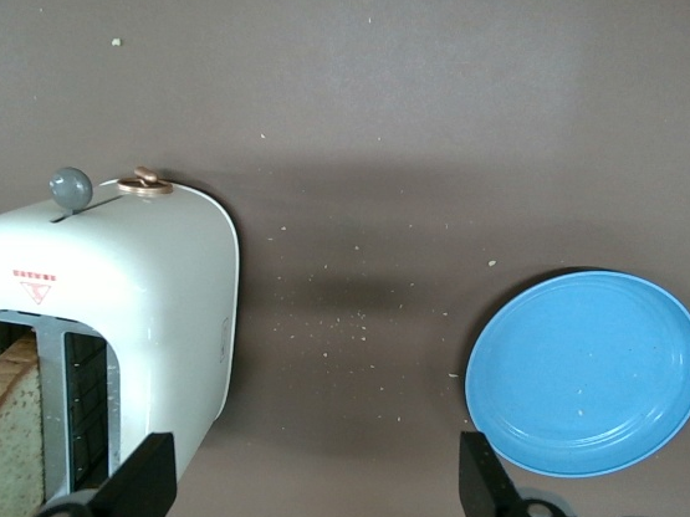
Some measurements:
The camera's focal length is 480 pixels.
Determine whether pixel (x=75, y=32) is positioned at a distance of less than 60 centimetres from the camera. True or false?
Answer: true
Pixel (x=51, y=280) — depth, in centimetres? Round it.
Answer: Roughly 26 centimetres from the viewpoint.
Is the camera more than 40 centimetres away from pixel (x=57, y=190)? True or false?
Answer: false
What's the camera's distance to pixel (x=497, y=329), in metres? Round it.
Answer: It's 0.41 metres away.
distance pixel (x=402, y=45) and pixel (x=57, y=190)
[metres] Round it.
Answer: Somewhere around 0.26 metres.
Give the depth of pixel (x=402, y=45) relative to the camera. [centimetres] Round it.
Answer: Looks like 36 centimetres.
